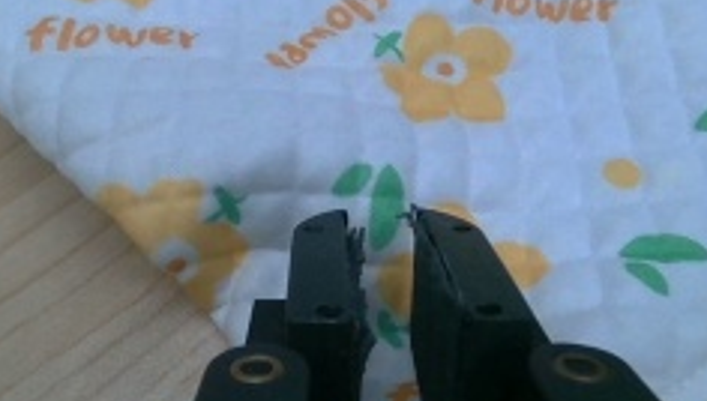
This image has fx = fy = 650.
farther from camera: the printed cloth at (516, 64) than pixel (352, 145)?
yes
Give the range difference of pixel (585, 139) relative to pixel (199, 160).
approximately 34 millimetres
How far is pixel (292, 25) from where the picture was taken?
approximately 135 millimetres
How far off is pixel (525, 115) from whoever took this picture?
approximately 131 millimetres
